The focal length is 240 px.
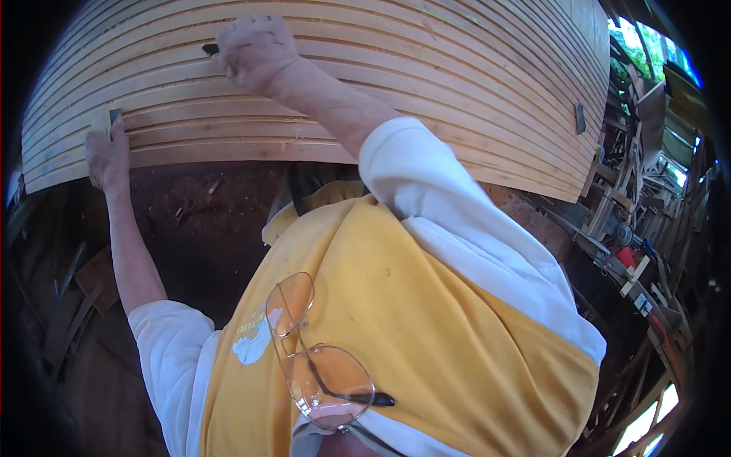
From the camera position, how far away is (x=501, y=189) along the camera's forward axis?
66.49 inches

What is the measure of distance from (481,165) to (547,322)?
43.9 cm

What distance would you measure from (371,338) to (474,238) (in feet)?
0.371

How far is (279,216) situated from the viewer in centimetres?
51.7

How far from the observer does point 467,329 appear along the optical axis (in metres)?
0.121

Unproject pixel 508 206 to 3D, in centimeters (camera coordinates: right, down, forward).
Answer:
(119.9, -19.7, 172.3)

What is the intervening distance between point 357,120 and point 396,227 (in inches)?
5.08

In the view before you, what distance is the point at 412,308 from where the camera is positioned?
14.0 centimetres

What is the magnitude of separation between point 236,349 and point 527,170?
2.333 feet

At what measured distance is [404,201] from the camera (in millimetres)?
251

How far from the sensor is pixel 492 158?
1.517ft

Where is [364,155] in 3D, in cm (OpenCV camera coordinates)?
(-0.3, -8.1, 25.0)

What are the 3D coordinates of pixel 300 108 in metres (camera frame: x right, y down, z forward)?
(-0.077, -0.139, 0.237)

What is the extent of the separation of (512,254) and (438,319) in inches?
3.46

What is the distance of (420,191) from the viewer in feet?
0.764

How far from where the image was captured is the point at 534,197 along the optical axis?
1.306m

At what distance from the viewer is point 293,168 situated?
66.4 centimetres
